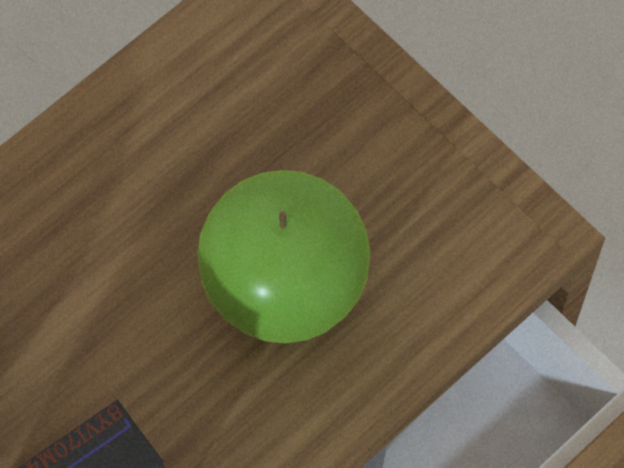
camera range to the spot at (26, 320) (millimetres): 801
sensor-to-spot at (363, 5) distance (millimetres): 2174
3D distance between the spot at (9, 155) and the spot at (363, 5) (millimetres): 1373
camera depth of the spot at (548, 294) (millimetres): 816
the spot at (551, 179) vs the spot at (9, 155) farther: spot at (551, 179)
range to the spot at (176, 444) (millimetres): 781
